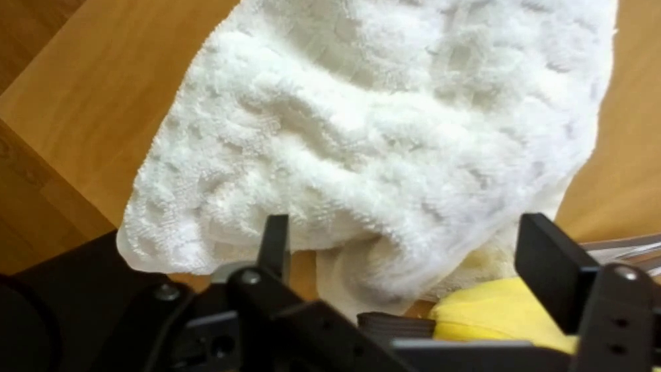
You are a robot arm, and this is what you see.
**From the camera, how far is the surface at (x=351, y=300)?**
19.9 centimetres

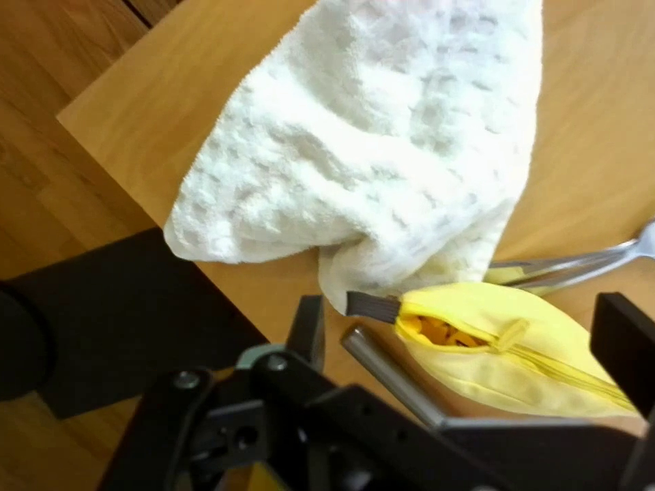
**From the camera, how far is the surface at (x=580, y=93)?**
31.6 centimetres

